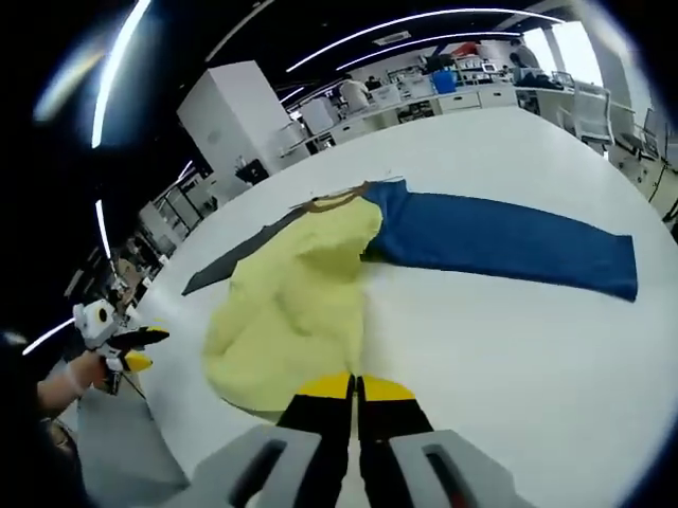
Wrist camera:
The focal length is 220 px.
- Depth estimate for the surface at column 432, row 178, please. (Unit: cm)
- 33.5 cm
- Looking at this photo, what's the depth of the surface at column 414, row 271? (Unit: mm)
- 215 mm
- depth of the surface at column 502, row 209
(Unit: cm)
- 21.3 cm
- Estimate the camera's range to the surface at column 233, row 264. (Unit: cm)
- 45.4 cm
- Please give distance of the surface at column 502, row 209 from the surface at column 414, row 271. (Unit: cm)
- 13.7 cm
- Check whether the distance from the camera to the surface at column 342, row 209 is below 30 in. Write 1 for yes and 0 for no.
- 1
